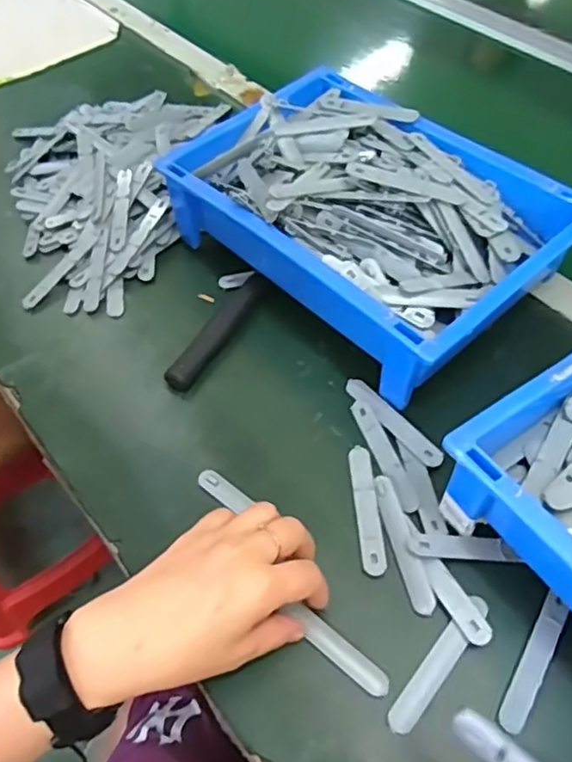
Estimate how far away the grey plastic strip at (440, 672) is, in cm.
36.8
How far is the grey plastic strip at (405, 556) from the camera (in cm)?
40.8
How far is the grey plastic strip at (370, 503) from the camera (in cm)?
42.7
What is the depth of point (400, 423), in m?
0.464
